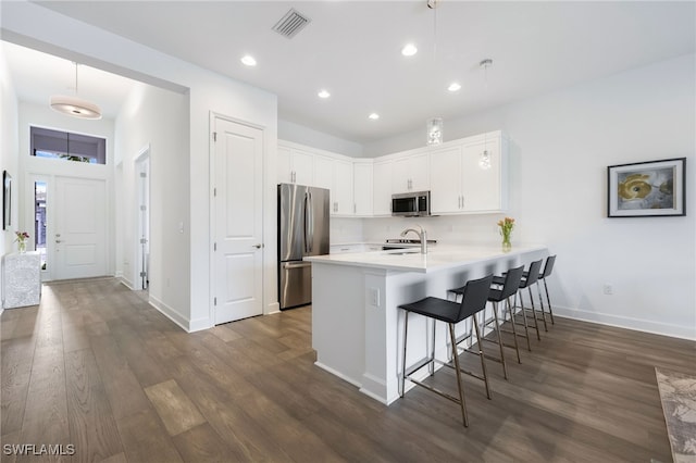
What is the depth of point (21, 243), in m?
4.559
